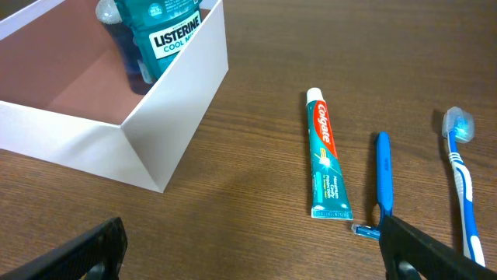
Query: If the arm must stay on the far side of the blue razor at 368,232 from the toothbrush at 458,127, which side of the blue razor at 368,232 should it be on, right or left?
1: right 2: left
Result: 2: left
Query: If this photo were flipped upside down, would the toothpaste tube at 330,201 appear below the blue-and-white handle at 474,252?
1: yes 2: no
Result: 1: yes
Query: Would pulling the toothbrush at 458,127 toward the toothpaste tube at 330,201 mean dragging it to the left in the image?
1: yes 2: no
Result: 1: yes
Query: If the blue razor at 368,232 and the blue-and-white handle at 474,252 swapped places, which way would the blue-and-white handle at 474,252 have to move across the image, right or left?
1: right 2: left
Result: 2: left
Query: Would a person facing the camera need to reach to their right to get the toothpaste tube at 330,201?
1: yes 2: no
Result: 2: no
